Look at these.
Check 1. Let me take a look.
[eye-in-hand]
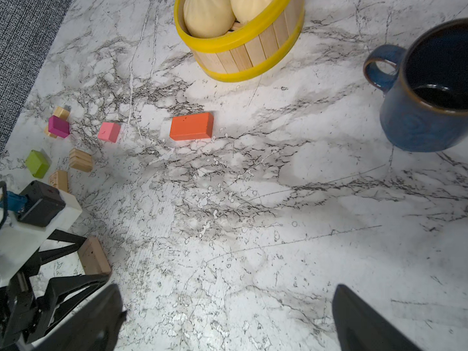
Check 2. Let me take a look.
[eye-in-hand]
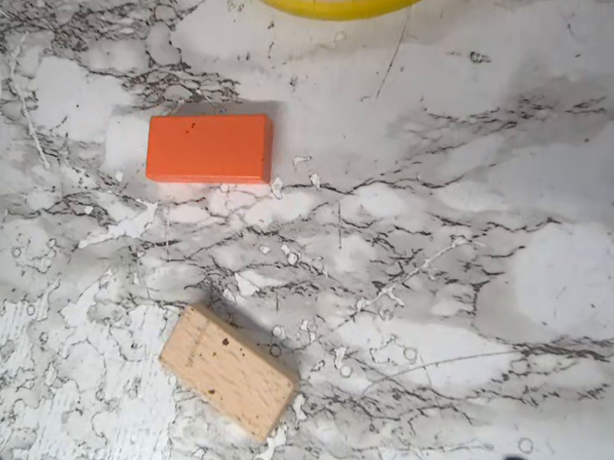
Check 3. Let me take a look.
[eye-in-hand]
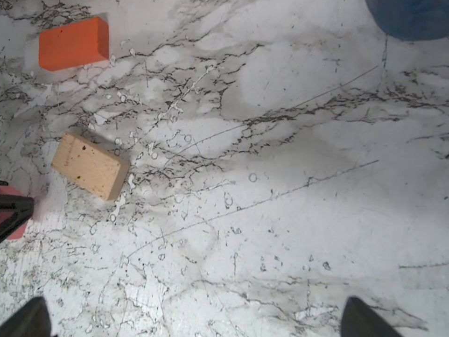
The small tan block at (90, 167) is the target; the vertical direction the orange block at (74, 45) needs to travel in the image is down.
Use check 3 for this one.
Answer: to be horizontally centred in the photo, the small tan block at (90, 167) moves right.
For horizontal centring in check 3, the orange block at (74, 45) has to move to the right.
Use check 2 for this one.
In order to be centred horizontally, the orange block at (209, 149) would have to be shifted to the right.
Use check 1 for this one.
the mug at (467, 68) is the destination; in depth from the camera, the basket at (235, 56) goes closer
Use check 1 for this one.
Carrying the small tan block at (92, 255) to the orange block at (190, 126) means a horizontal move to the right in the frame.
